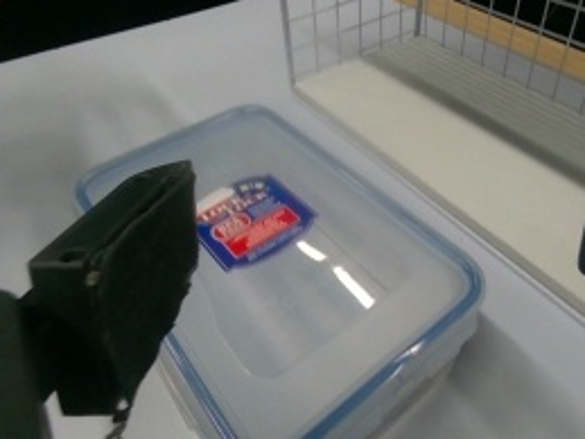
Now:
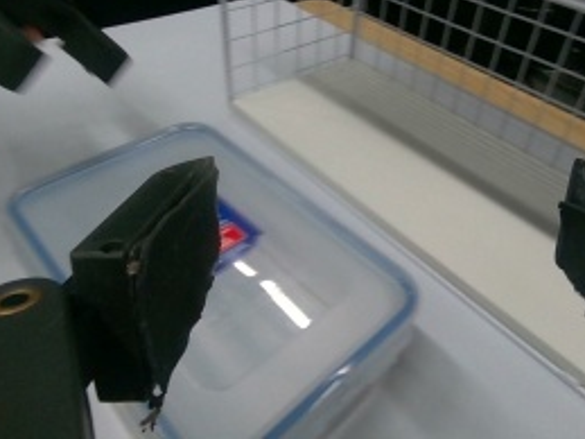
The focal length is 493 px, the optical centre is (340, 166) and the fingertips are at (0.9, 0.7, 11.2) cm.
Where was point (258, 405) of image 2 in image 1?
[311, 394]
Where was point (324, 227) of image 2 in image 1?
[383, 208]
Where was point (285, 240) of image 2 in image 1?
[343, 222]
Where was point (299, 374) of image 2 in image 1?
[356, 360]
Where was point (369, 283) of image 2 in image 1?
[430, 268]
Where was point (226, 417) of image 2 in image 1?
[277, 406]
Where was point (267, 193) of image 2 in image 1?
[324, 174]
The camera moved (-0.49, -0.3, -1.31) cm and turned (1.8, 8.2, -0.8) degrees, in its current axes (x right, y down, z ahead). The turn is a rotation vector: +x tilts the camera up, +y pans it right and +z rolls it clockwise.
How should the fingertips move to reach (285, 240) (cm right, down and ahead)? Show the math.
In image 1: (343, 222)
Lens distortion: small
Corrected for the turn = (343, 222) rotated by (-1.8, -8.2, 0.8) degrees = (271, 238)
Shift in x = 271 − 285 = -14 px
Pixels from centre = 271 − 340 = -69 px
Depth = (focal length × move right − pixels from centre × move ahead) / shift = (493 × (-0.49) − (-69) × (-1.31)) / (-14) = (-241.57 − 90.39) / (-14) = -331.96 / (-14) = 23.7 cm
Right of the camera = (x − centre x) × depth / focal length = (285 − 340) × 23.7 / 493 = -2.6 cm
Down from the camera = (y − centre y) × depth / focal length = (240 − 166) × 23.7 / 493 = 3.6 cm
Offset = (right, down, depth) − fingertips = (-2.6, 3.6, 23.7) − (0.9, 0.7, 11.2) = (-3.5, 2.9, 12.5) cm
Is that point where the fingertips would close? no
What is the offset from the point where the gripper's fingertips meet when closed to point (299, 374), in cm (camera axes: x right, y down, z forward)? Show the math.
In image 1: (356, 360)
Lens distortion: small
Corrected for the turn = (356, 360) rotated by (-1.8, -8.2, 0.8) degrees = (282, 379)
Shift in x = 282 − 299 = -17 px
Pixels from centre = 282 − 340 = -58 px
Depth = (focal length × move right − pixels from centre × move ahead) / shift = (493 × (-0.49) − (-58) × (-1.31)) / (-17) = (-241.57 − 75.98) / (-17) = -317.55 / (-17) = 18.7 cm
Right of the camera = (x − centre x) × depth / focal length = (299 − 340) × 18.7 / 493 = -1.6 cm
Down from the camera = (y − centre y) × depth / focal length = (374 − 166) × 18.7 / 493 = 7.9 cm
Offset = (right, down, depth) − fingertips = (-1.6, 7.9, 18.7) − (0.9, 0.7, 11.2) = (-2.5, 7.2, 7.5) cm
Is that point where the fingertips would close? no
